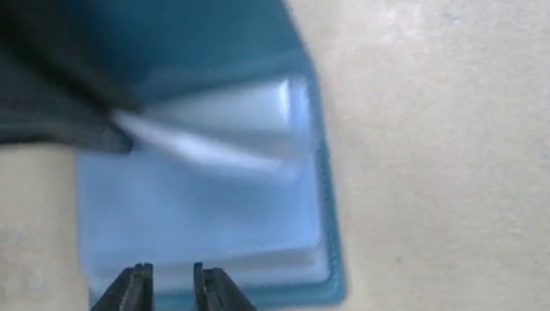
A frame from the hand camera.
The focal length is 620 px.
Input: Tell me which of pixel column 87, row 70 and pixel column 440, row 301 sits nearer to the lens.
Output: pixel column 87, row 70
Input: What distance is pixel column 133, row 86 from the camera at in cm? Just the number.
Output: 23.0
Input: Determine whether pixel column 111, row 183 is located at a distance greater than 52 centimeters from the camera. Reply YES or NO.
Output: NO.
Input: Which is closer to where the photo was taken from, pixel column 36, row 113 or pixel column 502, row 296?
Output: pixel column 36, row 113
